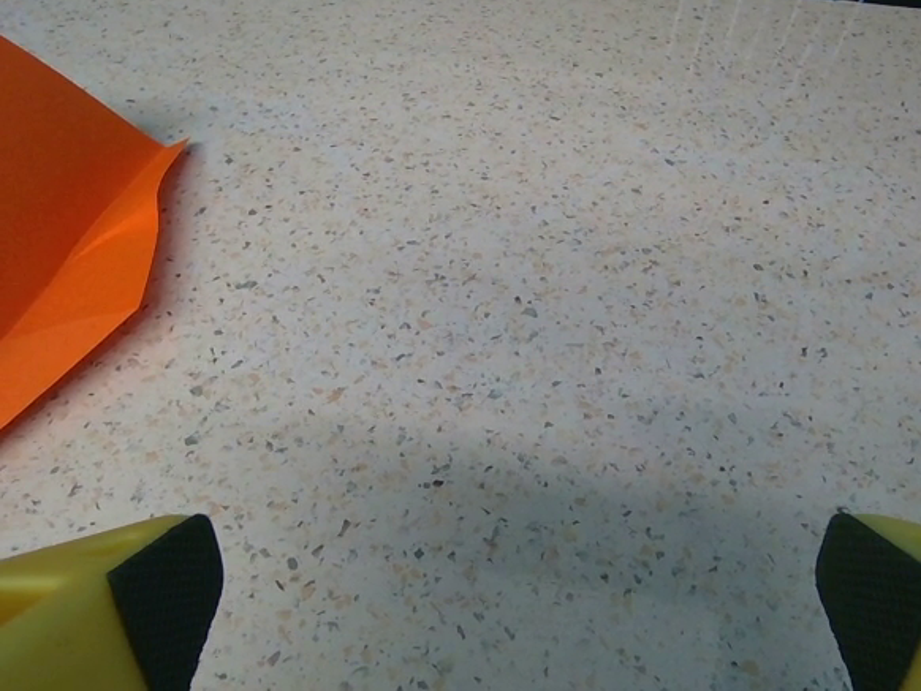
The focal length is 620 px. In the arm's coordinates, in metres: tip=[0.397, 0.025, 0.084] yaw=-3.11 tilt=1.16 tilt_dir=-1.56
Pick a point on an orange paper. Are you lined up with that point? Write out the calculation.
Orange paper: at (83, 173)
Where the gripper would land if lowered straight down: (501, 656)
Gap right in the image ≈ -0.159 m
Gap up in the image ≈ 0.156 m
Image right, in the arm's axes = (cos(yaw), sin(yaw)) = (cos(-3.11), sin(-3.11)) = (-1.000, -0.032)
Image up, in the arm's axes = (-sin(yaw), cos(yaw)) = (0.032, -1.000)
Move = gap right × image right + gap up × image up = -0.159 × (-1.000, -0.032) + 0.156 × (0.032, -1.000) = (0.164, -0.151) m
Goal = tip + move = (0.397, 0.025) + (0.164, -0.151) = (0.561, -0.126) m
Distance to move = √(0.164² + (-0.151)²) = 0.223 m
Lined up (within 0.02 m)? 0.223 ≥ 0.02, so no
